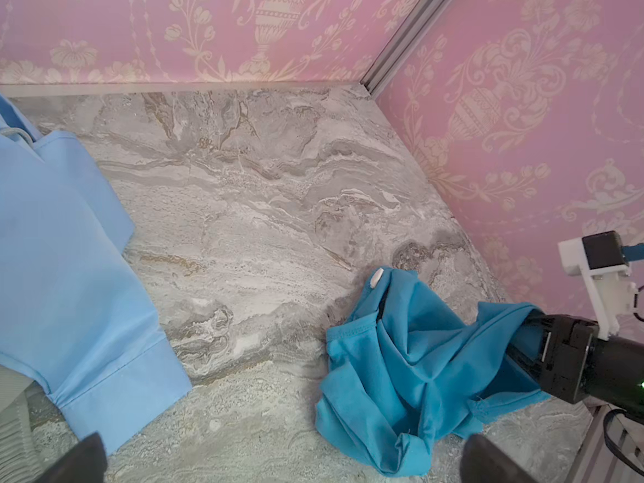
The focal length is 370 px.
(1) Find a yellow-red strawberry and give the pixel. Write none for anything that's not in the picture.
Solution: none
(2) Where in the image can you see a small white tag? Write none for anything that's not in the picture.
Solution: (376,278)
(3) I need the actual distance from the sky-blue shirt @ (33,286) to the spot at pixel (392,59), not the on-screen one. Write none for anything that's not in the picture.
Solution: 75.8 cm.
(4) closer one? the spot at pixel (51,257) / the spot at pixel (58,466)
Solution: The spot at pixel (58,466).
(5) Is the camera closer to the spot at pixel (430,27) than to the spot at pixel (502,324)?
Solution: No.
